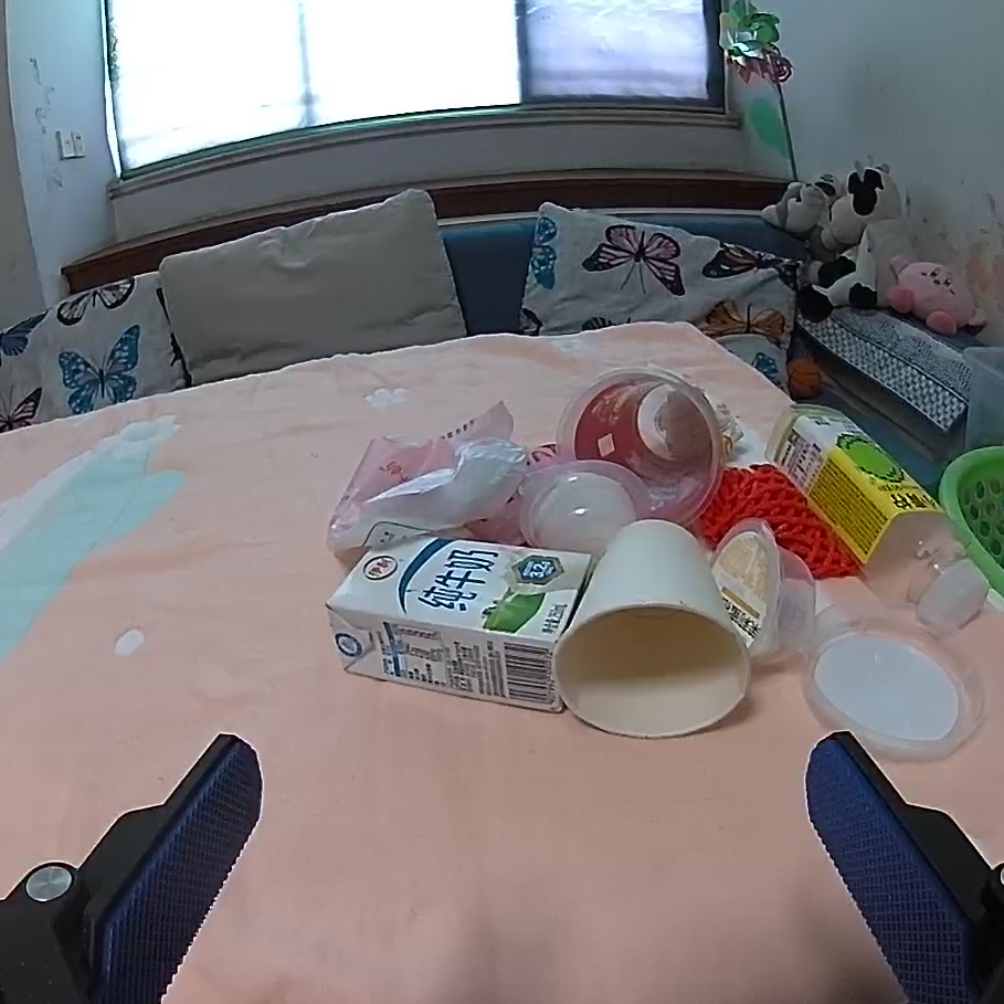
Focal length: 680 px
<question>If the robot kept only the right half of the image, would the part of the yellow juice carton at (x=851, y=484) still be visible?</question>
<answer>yes</answer>
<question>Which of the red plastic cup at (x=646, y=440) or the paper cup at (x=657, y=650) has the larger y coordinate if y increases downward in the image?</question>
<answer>the paper cup</answer>
